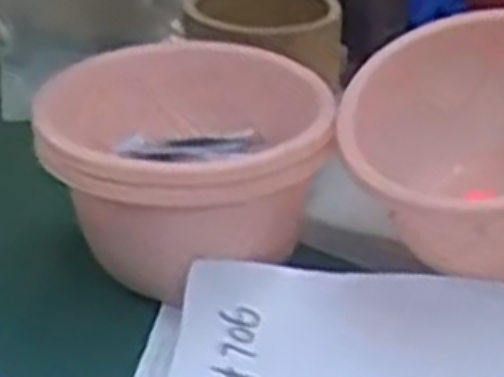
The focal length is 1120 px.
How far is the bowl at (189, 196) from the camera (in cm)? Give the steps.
Edge pixels: (33, 146), (332, 146)
Actual span ≈ 16.2 cm
Apparent span = 332 - 33 = 299 px
Depth = focal length × actual span / apparent span = 1120 × 16.2 / 299 = 60.7 cm
